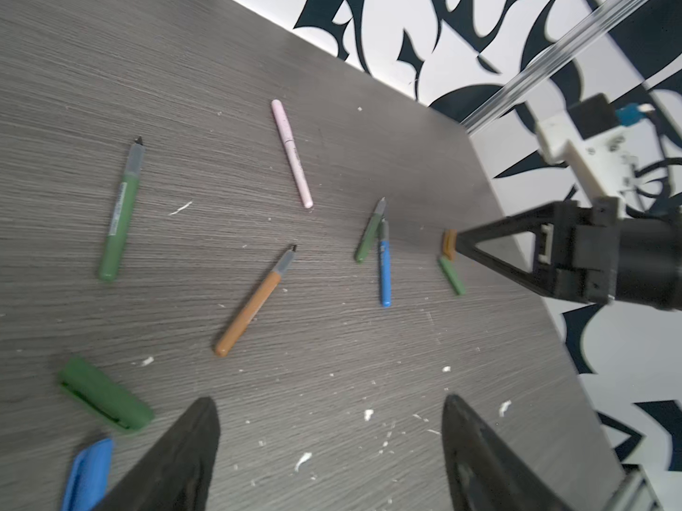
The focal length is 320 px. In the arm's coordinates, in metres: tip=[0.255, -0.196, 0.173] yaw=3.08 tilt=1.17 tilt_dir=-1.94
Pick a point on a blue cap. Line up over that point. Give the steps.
Blue cap: pixel (88, 479)
Going straight down, the gripper lands at: (181, 445)
Error right in the picture ~ -0.046 m
Error up in the picture ~ -0.016 m
Picture right, in the arm's axes = (cos(yaw), sin(yaw)) = (cos(3.08), sin(3.08)) = (-0.998, 0.062)
Picture up, in the arm's axes = (-sin(yaw), cos(yaw)) = (-0.062, -0.998)
Move = error right * picture right + error up * picture up = -0.046 * (-0.998, 0.062) + (-0.016) * (-0.062, -0.998) = (0.047, 0.013) m
New position = tip + move = (0.255, -0.196) + (0.047, 0.013) = (0.302, -0.183) m
Distance to move = sqrt(0.047**2 + 0.013**2) = 0.049 m
Already lined up (within 0.02 m)? 0.049 >= 0.02, so no
